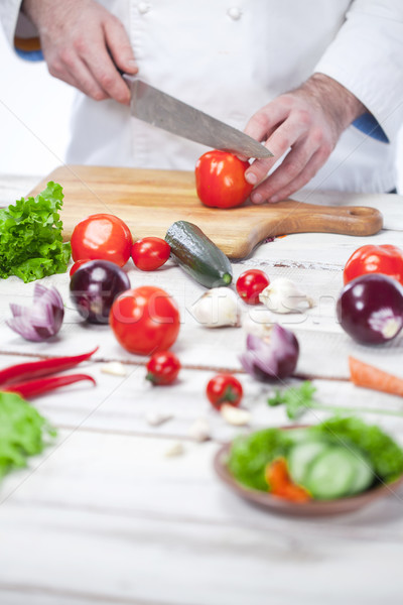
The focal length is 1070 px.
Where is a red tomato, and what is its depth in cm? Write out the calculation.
Position in the image: (145, 320)
Edge pixels: (112, 305), (176, 336)
Apparent size = sqrt((176 - 112)**2 + (336 - 305)**2) = 71 px
Real size ~ 7.1 cm
Distance from the camera = focal length * real size / apparent size = 1070 * 7.1 / 71 = 107.0 cm
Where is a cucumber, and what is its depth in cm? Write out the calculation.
Position in the image: (198, 255)
Edge pixels: (170, 226), (227, 284)
Apparent size = sqrt((227 - 170)**2 + (284 - 226)**2) = 81 px
Real size ~ 9.4 cm
Distance from the camera = focal length * real size / apparent size = 1070 * 9.4 / 81 = 124.2 cm
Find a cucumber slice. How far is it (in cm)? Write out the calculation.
Position in the image: (331, 474)
Edge pixels: (313, 496), (349, 450)
Apparent size = sqrt((349 - 313)**2 + (496 - 450)**2) = 58 px
Real size ~ 4.5 cm
Distance from the camera = focal length * real size / apparent size = 1070 * 4.5 / 58 = 83.0 cm
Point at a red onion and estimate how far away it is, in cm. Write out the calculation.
Position in the image: (38, 315)
Edge pixels: (17, 333), (59, 294)
Apparent size = sqrt((59 - 17)**2 + (333 - 294)**2) = 57 px
Real size ~ 5.8 cm
Distance from the camera = focal length * real size / apparent size = 1070 * 5.8 / 57 = 108.9 cm
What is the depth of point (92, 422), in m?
0.95
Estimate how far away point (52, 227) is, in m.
1.30
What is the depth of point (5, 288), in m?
1.24
